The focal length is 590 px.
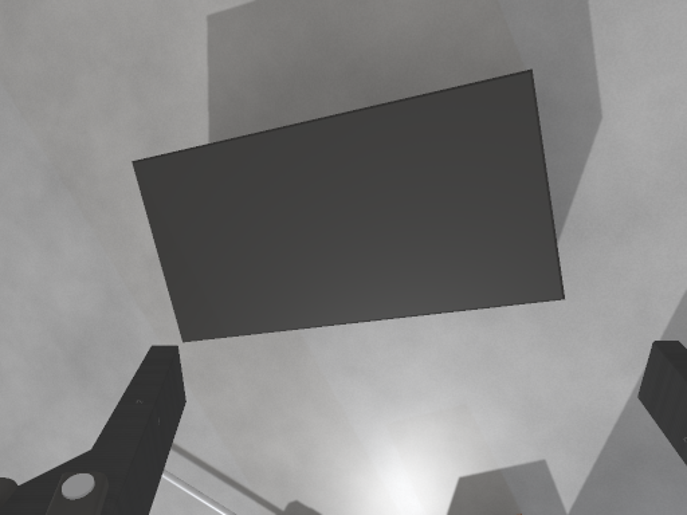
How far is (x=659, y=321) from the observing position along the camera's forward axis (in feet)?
0.77

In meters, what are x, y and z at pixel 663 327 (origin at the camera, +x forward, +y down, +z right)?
(0.235, 0.028, 0.127)

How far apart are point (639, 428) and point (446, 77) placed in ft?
0.55

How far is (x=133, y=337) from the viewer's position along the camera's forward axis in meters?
0.31

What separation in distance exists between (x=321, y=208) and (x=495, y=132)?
0.06m

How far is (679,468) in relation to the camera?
0.25 meters

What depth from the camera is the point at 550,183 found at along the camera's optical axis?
0.23 metres

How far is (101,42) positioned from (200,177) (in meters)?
0.11

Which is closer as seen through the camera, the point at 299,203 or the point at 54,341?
the point at 299,203

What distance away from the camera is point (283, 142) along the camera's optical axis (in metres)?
0.20

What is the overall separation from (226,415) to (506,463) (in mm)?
139

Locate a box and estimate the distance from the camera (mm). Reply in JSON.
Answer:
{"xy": [360, 215], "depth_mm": 196}

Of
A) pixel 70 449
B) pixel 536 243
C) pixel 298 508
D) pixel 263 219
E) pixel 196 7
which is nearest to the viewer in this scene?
pixel 536 243

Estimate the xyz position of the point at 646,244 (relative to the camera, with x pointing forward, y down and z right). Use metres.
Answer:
(0.230, -0.005, 0.117)

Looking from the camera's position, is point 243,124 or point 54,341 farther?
point 54,341

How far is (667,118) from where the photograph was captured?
0.711ft

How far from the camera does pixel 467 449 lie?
272mm

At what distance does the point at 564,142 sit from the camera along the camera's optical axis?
228mm
